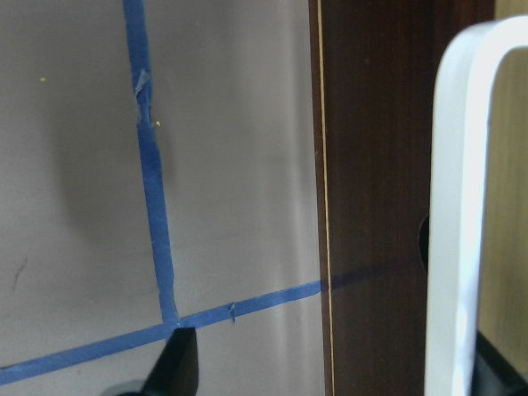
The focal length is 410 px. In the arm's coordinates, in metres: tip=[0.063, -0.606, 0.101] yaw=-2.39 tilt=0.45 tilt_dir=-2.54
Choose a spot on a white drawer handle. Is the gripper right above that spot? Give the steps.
White drawer handle: at (455, 202)
Where the gripper would land: (232, 252)
Offset right in the image ≈ 0.019 m
Offset up in the image ≈ 0.059 m
Image right, in the arm's axes = (cos(yaw), sin(yaw)) = (cos(-2.39), sin(-2.39)) = (-0.731, -0.683)
Image up, in the arm's axes = (-sin(yaw), cos(yaw)) = (0.683, -0.731)
Move = offset right * image right + offset up * image up = 0.019 * (-0.731, -0.683) + 0.059 * (0.683, -0.731) = (0.026, -0.056) m
Goal = tip + move = (0.063, -0.606) + (0.026, -0.056) = (0.089, -0.662) m
Distance to move = sqrt(0.026^2 + (-0.056)^2) = 0.062 m
Lined up (within 0.02 m)? 0.062 >= 0.02, so no
